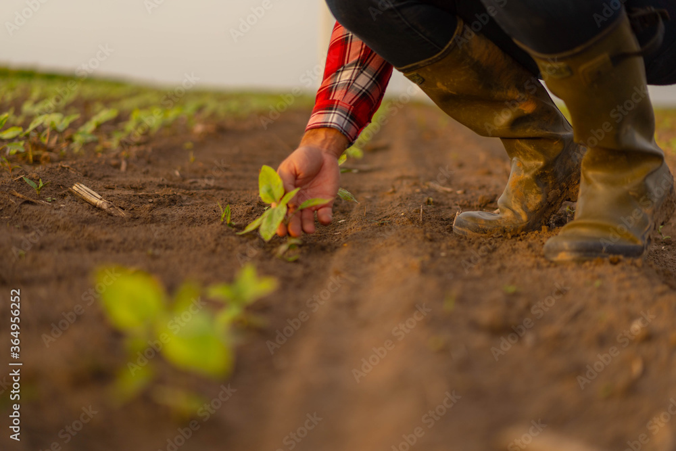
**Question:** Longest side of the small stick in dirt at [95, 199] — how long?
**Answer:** approx. 11 cm

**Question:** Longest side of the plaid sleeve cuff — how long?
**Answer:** approx. 10 cm

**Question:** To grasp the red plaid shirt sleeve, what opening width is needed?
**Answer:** approx. 12 cm

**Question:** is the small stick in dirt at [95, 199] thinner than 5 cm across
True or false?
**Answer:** true

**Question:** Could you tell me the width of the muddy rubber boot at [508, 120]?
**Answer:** approx. 29 cm

